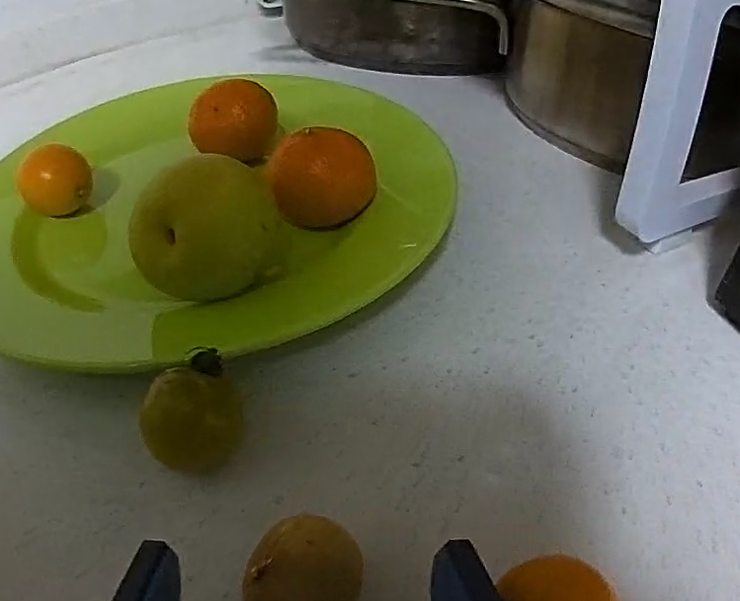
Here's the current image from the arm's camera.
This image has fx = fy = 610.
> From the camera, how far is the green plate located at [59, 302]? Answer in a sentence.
The camera is 19.8 cm from the green plate located at [59, 302].
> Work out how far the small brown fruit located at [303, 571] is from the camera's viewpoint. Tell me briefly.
11.8 cm from the camera.
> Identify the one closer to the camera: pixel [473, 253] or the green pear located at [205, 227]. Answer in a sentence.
That would be the green pear located at [205, 227].
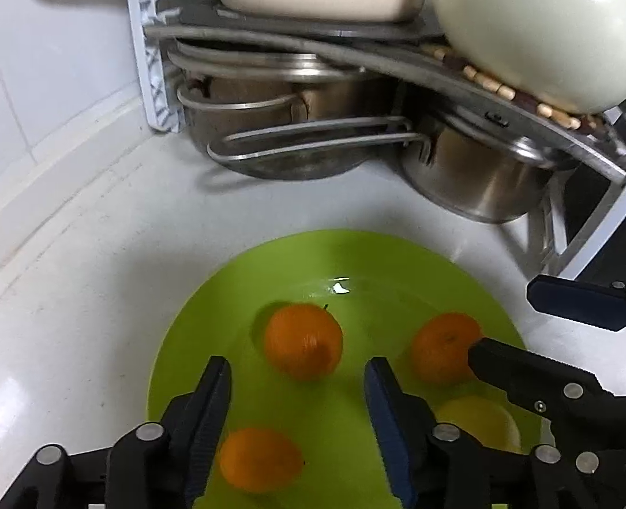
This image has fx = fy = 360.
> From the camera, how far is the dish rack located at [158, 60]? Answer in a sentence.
The camera is 26.4 cm from the dish rack located at [158, 60].
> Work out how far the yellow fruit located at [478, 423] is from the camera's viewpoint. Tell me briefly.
13.3 cm from the camera.
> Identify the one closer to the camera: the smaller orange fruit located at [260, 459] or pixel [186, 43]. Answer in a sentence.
That would be the smaller orange fruit located at [260, 459].
